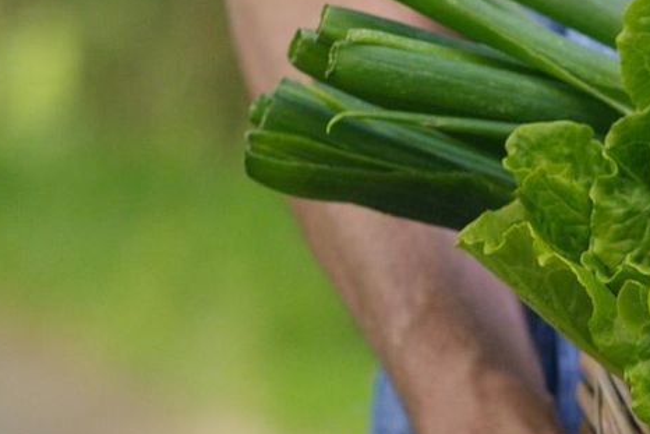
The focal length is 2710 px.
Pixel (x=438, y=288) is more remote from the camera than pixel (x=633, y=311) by 18 cm.
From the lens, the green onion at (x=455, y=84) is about 91 cm away.
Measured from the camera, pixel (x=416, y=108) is 91 cm away.
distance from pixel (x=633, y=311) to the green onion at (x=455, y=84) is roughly 12 cm
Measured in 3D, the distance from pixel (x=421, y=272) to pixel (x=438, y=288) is 1 cm.
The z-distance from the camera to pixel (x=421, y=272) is 103 cm.
